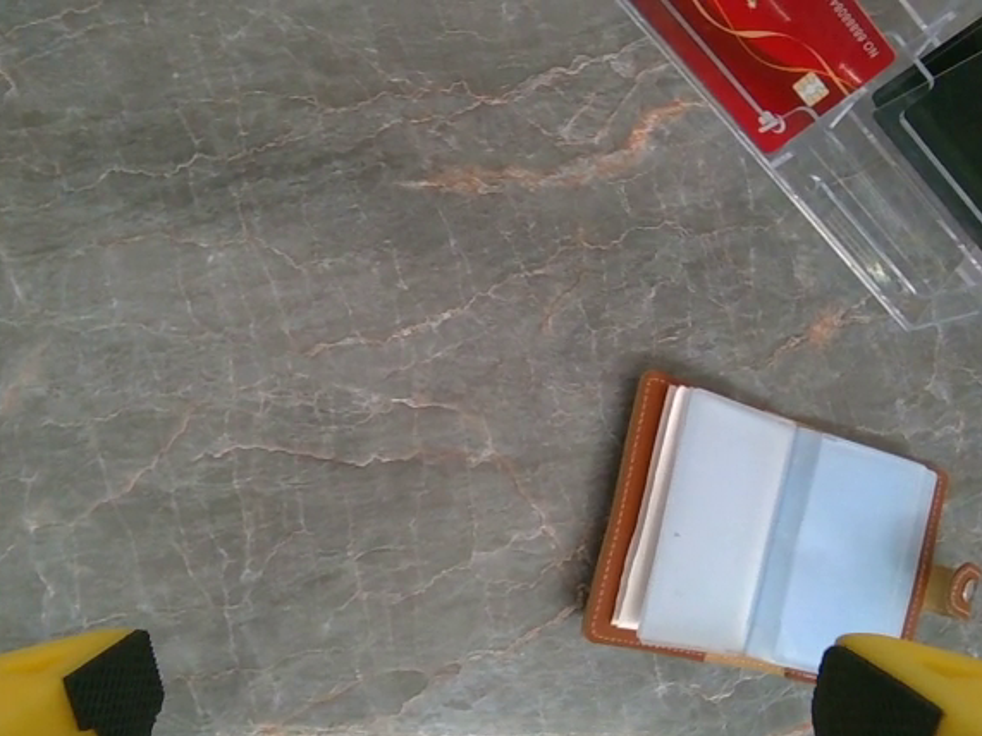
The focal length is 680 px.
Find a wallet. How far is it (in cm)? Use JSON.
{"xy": [767, 537], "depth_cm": 26.7}
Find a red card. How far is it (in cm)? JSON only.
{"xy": [779, 61], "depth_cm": 25.4}
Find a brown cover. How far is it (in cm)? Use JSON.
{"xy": [599, 628], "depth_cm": 24.5}
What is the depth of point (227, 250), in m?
0.232
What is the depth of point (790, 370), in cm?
28.5
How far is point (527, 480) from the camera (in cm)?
25.7
